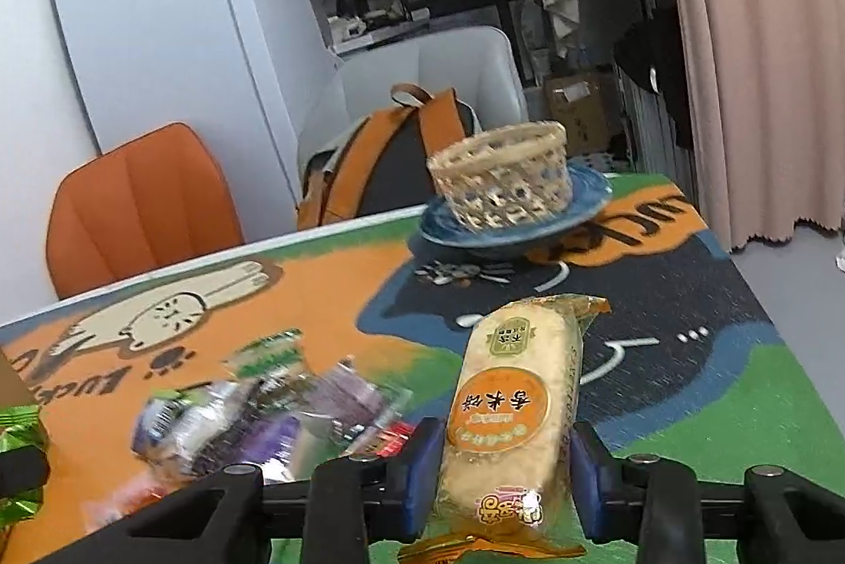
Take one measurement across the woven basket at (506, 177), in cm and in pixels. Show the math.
Actual size ~ 9.8 cm
Edges: (440, 194), (565, 162)
Apparent size = sqrt((565 - 440)**2 + (194 - 162)**2) = 129 px
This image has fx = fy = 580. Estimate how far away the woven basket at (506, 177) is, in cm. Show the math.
Distance = focal length * actual size / apparent size = 580 * 9.8 / 129 = 44.1 cm
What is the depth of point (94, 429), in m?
0.352
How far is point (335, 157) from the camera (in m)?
0.937
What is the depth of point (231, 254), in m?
0.615
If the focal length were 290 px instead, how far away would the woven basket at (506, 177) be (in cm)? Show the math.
Distance = focal length * actual size / apparent size = 290 * 9.8 / 129 = 22.0 cm
